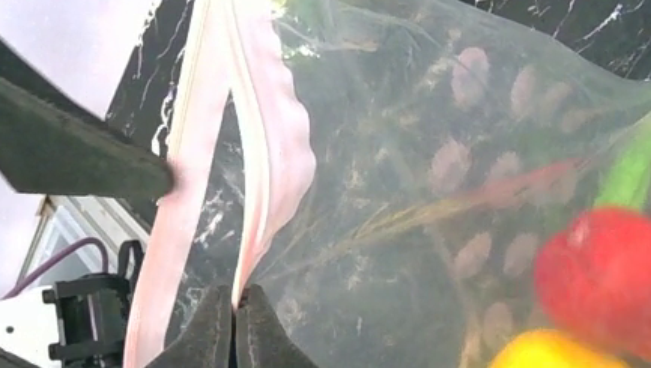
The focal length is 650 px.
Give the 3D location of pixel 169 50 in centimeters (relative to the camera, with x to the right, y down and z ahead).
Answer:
(-17.5, -14.8, 71.5)

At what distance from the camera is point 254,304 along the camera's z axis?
0.412 ft

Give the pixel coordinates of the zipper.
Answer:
[277, 168]

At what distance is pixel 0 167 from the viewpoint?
8.81 inches

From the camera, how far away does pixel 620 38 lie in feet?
1.421

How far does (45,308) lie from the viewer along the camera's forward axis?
1.619 feet

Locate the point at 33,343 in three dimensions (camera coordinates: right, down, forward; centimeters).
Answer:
(-22.9, 12.5, 48.2)

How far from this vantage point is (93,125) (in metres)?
0.200

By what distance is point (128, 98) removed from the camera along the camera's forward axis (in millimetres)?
748

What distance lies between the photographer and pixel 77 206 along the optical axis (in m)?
0.780

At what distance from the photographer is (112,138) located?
0.661 ft
